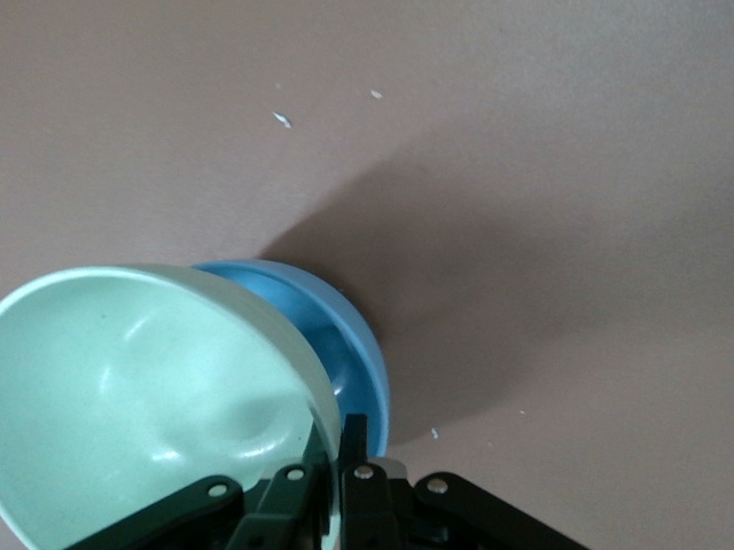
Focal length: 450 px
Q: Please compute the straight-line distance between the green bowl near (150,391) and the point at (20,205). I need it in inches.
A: 6.6 inches
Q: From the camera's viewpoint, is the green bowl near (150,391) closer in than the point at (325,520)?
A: no
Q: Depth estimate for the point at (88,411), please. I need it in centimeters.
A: 17.4 centimeters
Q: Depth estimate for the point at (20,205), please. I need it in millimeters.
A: 264 millimeters
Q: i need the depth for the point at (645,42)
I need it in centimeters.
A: 16.3 centimeters
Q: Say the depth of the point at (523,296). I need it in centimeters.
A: 20.3 centimeters
